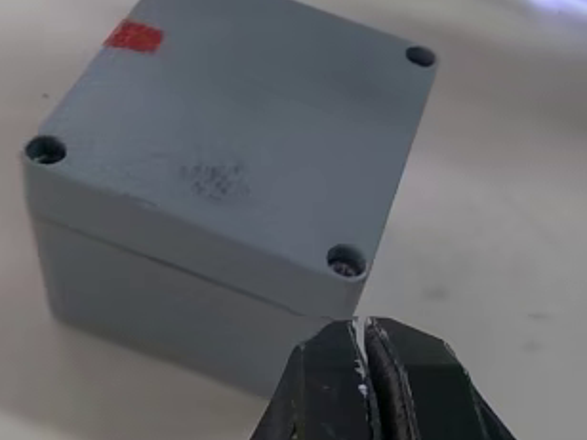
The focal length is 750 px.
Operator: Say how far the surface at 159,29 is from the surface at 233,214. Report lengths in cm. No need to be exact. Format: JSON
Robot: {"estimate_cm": 6}
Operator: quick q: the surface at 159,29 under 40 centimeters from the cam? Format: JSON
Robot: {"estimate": true}
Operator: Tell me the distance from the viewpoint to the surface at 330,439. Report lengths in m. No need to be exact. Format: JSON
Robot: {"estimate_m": 0.07}
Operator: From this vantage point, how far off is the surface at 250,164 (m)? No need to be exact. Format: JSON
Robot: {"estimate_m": 0.15}
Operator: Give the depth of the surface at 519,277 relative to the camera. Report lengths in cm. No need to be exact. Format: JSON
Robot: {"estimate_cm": 22}
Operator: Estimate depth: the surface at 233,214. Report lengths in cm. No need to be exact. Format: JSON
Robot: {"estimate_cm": 14}
